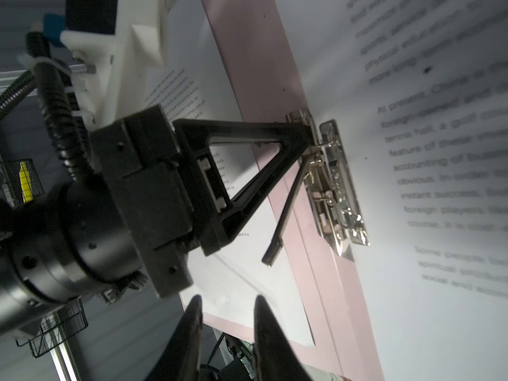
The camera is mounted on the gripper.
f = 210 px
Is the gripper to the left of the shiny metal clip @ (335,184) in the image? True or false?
true
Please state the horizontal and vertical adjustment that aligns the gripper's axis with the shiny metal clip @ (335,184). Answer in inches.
2.6 in to the right, 1.2 in up
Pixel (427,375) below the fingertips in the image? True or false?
true
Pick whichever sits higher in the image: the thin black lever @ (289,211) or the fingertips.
the thin black lever @ (289,211)
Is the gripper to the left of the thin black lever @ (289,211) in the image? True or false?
true
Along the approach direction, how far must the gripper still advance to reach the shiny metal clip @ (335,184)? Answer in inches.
2.1 in
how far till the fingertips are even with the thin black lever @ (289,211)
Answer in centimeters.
5.5 cm
